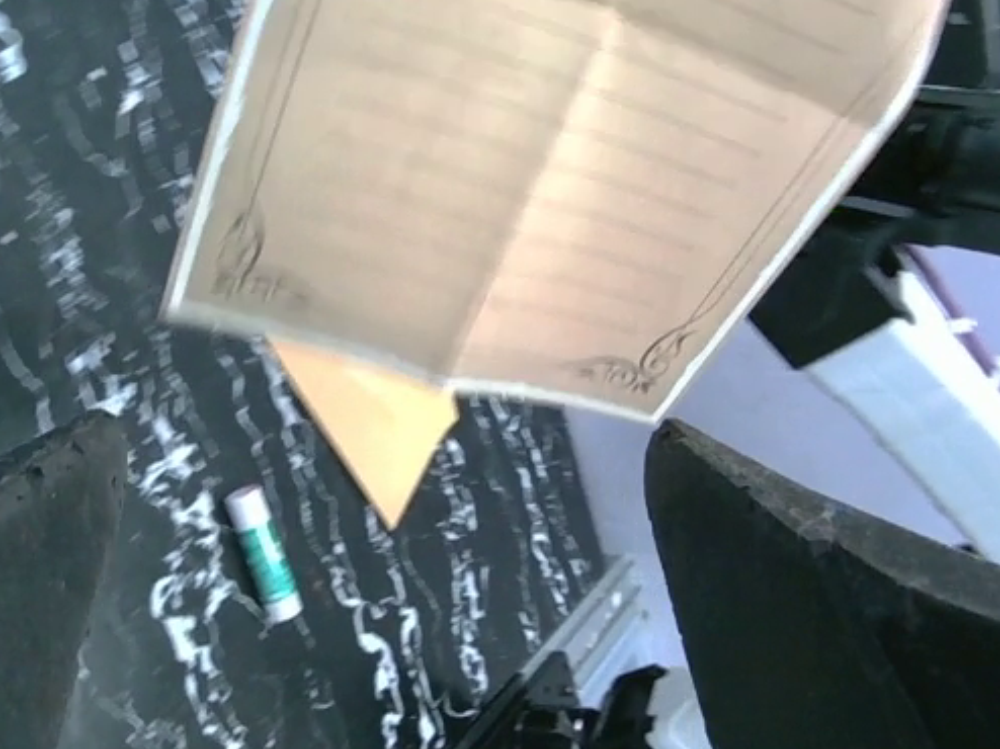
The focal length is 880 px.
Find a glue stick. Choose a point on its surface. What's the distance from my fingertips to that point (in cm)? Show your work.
Where the fingertips would meet: pixel (381, 422), depth ≈ 14.9 cm
Glue stick: pixel (247, 503), depth ≈ 52.0 cm
Ahead = object depth − fingertip depth = 52.0 − 14.9 = 37.1 cm
Right of the fingertips ≈ -8.5 cm
Down from the fingertips ≈ 9.2 cm
Straight-line distance = √(ahead² + right² + down²) = √(37.1² + (-8.5)² + 9.2²) = 39.2 cm
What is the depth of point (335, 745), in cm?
55.4
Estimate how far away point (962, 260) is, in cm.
71.7
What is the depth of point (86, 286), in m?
0.48
